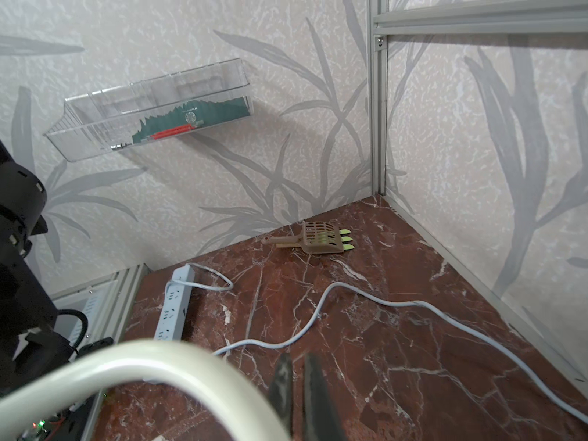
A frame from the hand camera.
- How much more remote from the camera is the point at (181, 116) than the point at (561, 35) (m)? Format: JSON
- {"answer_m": 0.19}
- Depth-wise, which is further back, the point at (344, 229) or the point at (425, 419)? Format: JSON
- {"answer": "point at (344, 229)"}
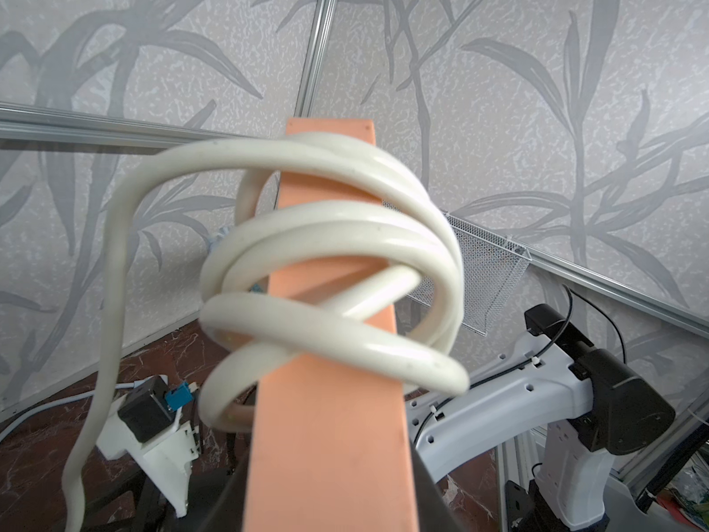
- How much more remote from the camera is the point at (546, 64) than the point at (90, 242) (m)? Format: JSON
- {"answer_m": 0.16}
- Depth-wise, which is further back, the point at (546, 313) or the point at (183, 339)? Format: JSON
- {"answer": "point at (183, 339)"}
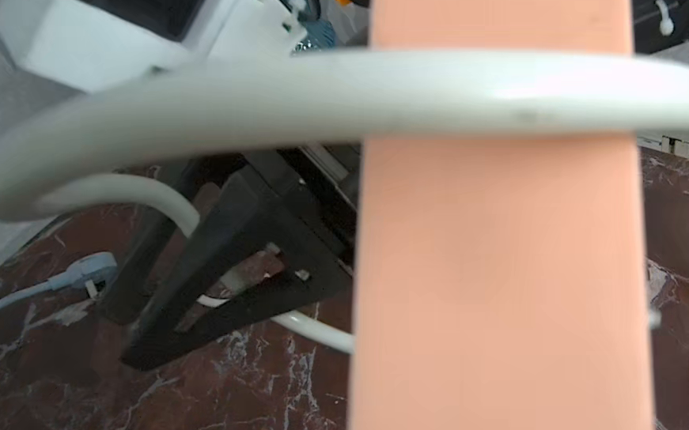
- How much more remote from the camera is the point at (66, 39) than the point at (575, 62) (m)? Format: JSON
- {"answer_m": 0.10}
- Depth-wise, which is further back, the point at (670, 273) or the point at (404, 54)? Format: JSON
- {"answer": "point at (670, 273)"}
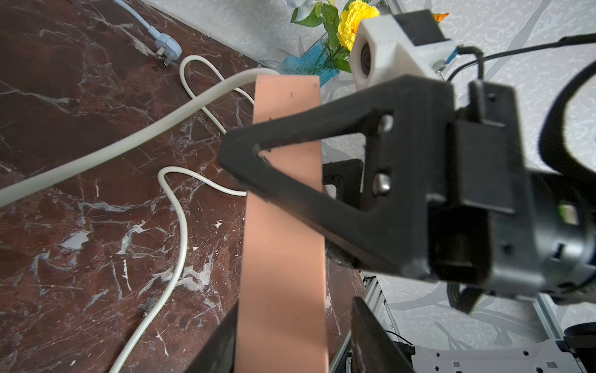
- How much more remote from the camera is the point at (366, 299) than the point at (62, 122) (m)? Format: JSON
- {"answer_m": 0.38}
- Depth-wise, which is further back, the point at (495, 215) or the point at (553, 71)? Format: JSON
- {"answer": "point at (553, 71)"}
